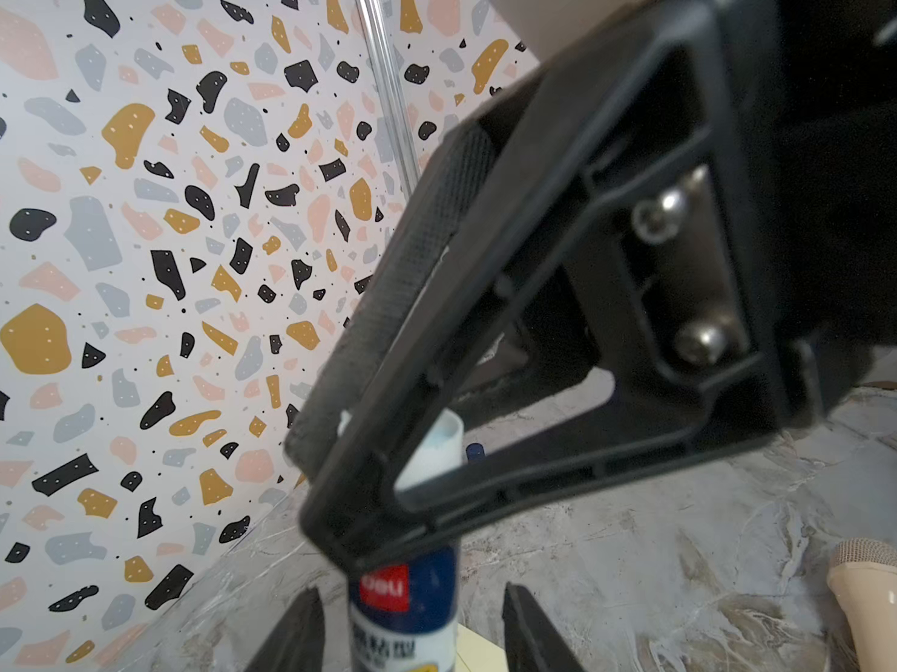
To line the gripper up with the beige toy microphone, it needs to move 34 centimetres right.
The beige toy microphone lies ahead of the gripper tips, along the gripper axis, by 14 centimetres.
